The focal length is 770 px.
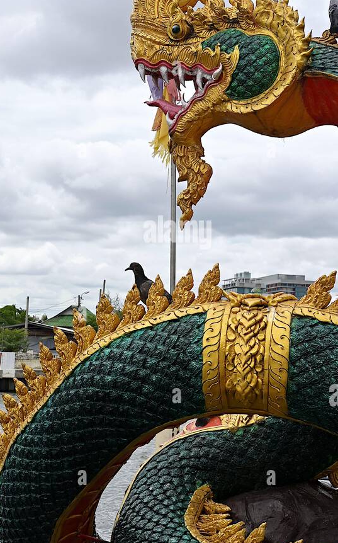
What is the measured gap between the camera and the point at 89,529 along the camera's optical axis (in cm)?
419

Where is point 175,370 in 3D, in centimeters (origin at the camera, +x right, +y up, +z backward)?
(3, -45, -353)

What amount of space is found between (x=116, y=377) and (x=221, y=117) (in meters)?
1.86

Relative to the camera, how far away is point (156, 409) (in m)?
3.58

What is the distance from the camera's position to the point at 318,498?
4.10 metres

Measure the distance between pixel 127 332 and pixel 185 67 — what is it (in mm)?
1777

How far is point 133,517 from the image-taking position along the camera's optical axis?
4030 mm

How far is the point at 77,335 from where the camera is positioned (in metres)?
3.90

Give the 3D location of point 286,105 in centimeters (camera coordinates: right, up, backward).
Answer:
(69, 97, -450)

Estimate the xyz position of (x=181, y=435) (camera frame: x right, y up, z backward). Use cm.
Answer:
(7, -91, -430)

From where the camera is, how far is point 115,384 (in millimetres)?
3652

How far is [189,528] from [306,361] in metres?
1.14

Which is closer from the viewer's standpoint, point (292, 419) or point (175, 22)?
point (292, 419)

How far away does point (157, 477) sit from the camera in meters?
4.14

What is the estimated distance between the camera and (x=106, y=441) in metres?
3.72

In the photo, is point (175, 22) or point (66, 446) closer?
point (66, 446)

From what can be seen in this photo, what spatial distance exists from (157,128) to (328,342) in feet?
7.55

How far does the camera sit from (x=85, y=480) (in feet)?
12.5

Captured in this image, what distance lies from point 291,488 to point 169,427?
83 centimetres

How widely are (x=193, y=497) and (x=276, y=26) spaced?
2672 millimetres
